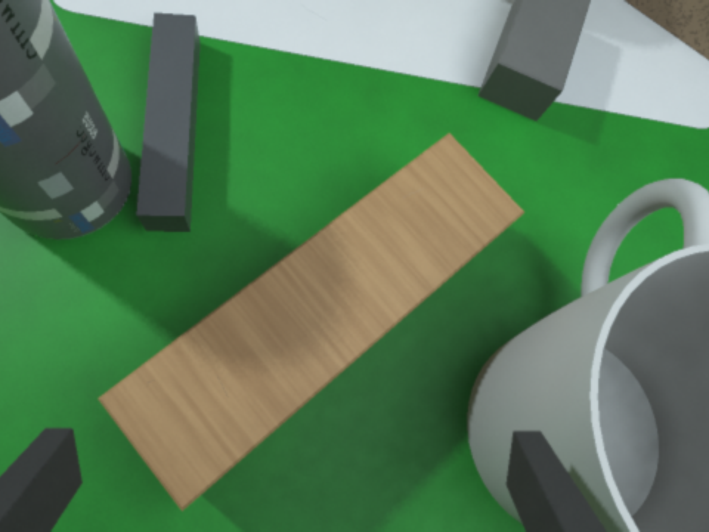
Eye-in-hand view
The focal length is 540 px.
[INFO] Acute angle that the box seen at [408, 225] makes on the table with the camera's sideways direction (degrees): 41°
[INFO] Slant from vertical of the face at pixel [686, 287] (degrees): 2°
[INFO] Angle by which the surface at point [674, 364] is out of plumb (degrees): 5°
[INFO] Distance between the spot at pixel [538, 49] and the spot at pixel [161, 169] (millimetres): 179 millimeters
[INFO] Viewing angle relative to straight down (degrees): 20°
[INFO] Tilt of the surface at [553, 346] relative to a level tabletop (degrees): 88°
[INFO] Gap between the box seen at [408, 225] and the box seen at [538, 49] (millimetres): 61 millimeters
